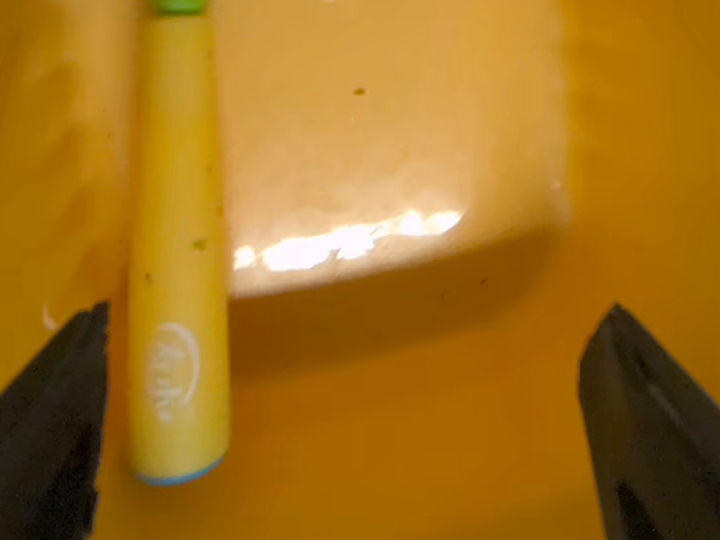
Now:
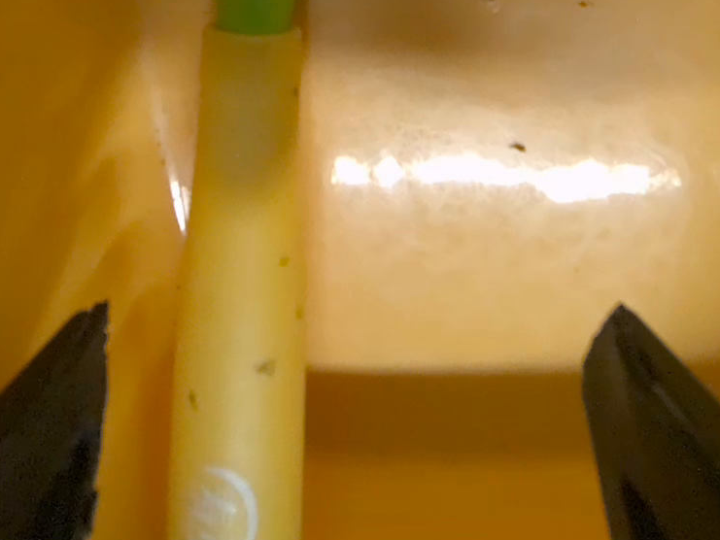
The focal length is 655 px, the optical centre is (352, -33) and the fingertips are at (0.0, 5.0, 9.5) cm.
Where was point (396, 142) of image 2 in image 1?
[278, 95]
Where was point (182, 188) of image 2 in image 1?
[122, 146]
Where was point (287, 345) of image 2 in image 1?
[212, 230]
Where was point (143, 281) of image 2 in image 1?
[98, 226]
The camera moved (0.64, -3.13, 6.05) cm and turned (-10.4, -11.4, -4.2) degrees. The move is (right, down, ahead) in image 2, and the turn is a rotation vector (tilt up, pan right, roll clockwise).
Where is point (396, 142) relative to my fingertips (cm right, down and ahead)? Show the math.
Same point in image 1: (278, 95)
Lens distortion: small
Without the rotation = (278, 95) rotated by (10.4, 11.4, 4.2) degrees = (405, -27)
Parallax in y = -27 − 142 = -169 px
Pixels from centre = -27 − (-33) = 6 px
Depth = (focal length × move down − pixels from centre × move ahead) ÷ parallax = (655 × (-3.13) − 6 × 6.05) ÷ (-169) = (-2050.15 − 36.3) ÷ (-169) = -2086.45 ÷ (-169) = 12.3 cm
Right of the camera ≈ 0.8 cm
Down from the camera ≈ 3.1 cm
From the fingertips = (right, down, depth) − fingertips = (0.8, 3.1, 12.3) − (0.0, 5.0, 9.5) = (0.8, -1.9, 2.8) cm
Between the fingers? no
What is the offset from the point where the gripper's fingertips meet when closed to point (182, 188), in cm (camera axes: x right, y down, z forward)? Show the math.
Same point in image 1: (122, 146)
Lens distortion: small
Without the rotation = (122, 146) rotated by (10.4, 11.4, 4.2) degrees = (258, 6)
Parallax in y = 6 − 188 = -182 px
Pixels from centre = 6 − (-33) = 39 px
Depth = (focal length × move down − pixels from centre × move ahead) ÷ parallax = (655 × (-3.13) − 39 × 6.05) ÷ (-182) = (-2050.15 − 235.95) ÷ (-182) = -2286.1 ÷ (-182) = 12.6 cm
Right of the camera ≈ -3.3 cm
Down from the camera ≈ 4.0 cm
From the fingertips = (right, down, depth) − fingertips = (-3.3, 4.0, 12.6) − (0.0, 5.0, 9.5) = (-3.3, -1.0, 3.1) cm
Between the fingers? no
